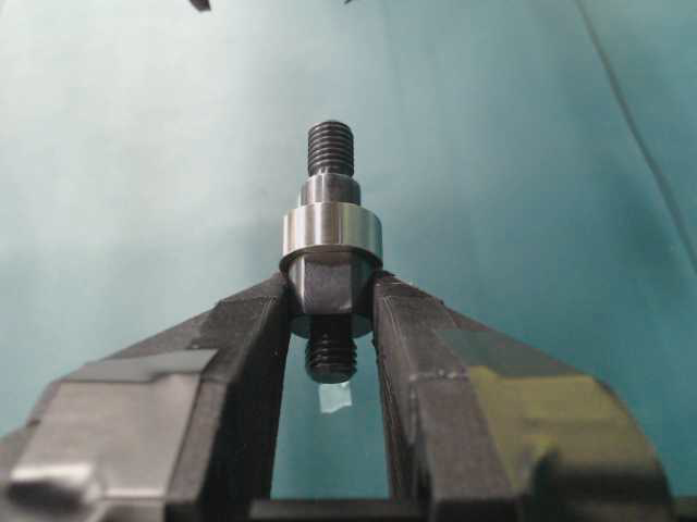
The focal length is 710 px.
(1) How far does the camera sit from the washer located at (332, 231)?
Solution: About 15.7 cm
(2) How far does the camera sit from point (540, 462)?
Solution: About 6.8 cm
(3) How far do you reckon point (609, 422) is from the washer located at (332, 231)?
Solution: About 9.2 cm
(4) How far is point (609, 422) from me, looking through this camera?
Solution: About 7.3 cm
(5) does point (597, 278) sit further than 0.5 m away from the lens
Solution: No
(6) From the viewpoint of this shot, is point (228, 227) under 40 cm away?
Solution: Yes
